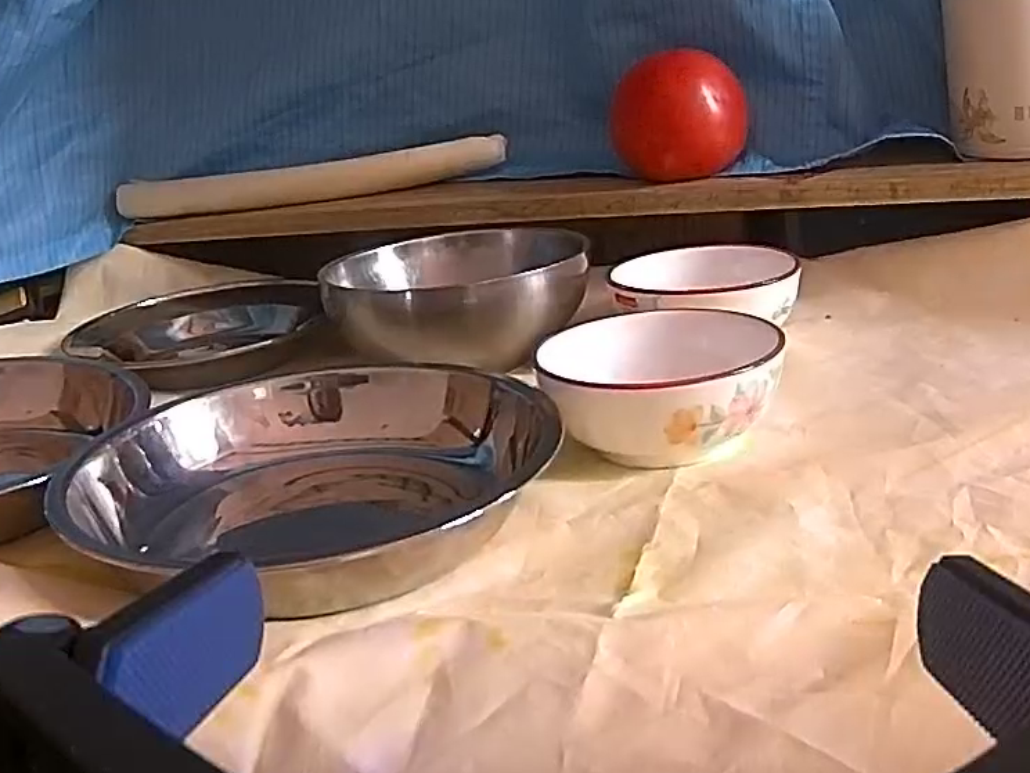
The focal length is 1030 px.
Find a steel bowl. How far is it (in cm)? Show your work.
Position in the image: (454, 297)
Endpoints: (326, 312), (584, 293)
Size in the image = sqrt((584 - 326)**2 + (312 - 293)**2) = 259 px
Actual size ~ 11.5 cm
Distance from the camera = focal length * actual size / size in the image = 1030 * 11.5 / 259 = 45.7 cm
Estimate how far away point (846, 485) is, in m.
0.309
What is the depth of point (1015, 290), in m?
0.463
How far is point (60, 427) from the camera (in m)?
0.370
